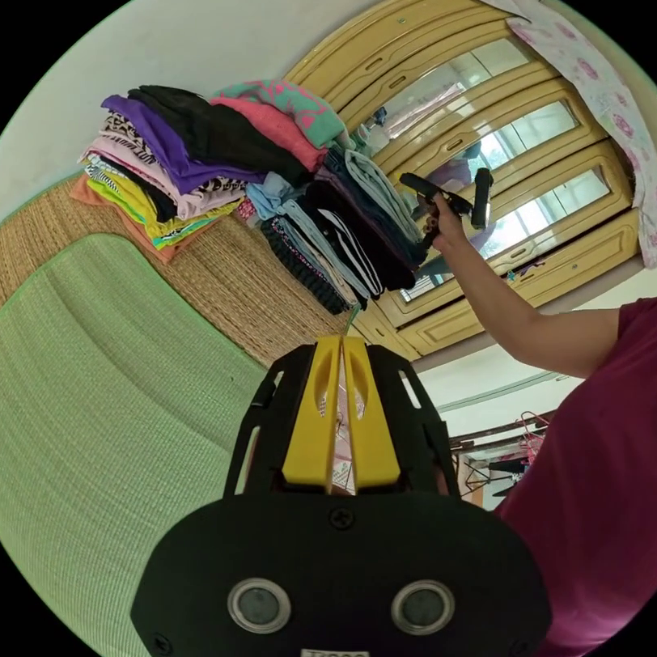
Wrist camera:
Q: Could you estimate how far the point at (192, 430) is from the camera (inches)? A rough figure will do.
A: The camera is 16 inches from the point at (192, 430).
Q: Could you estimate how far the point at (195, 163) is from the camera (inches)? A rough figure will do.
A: The camera is 13 inches from the point at (195, 163).
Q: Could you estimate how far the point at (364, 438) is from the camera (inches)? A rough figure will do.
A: The camera is 3 inches from the point at (364, 438).
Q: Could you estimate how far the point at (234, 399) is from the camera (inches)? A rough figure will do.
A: The camera is 20 inches from the point at (234, 399).
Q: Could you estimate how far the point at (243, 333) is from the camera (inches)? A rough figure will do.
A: The camera is 24 inches from the point at (243, 333).
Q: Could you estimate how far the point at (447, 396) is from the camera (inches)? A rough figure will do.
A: The camera is 78 inches from the point at (447, 396).
